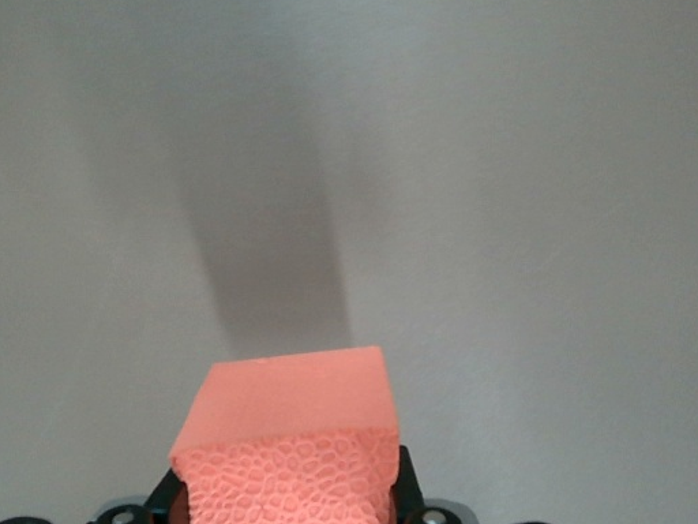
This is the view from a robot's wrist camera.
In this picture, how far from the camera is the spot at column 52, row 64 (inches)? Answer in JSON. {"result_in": 10}
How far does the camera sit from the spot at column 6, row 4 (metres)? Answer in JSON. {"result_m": 0.26}
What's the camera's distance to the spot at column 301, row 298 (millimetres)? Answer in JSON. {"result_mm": 274}
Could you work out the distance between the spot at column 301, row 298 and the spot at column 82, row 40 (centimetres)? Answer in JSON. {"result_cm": 17}
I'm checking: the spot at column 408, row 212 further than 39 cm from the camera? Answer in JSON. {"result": false}
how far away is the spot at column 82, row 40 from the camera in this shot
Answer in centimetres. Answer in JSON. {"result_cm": 26}
